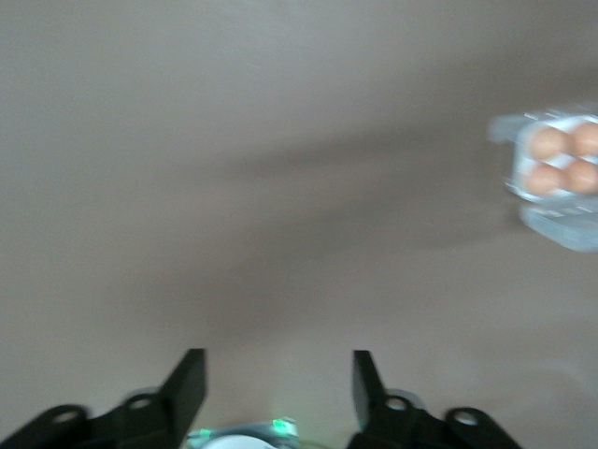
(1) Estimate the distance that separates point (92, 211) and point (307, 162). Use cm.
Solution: The 3D distance between point (92, 211) and point (307, 162) comes to 29.0 cm.
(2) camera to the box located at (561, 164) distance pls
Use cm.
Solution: The picture puts the box located at (561, 164) at a depth of 44.5 cm.
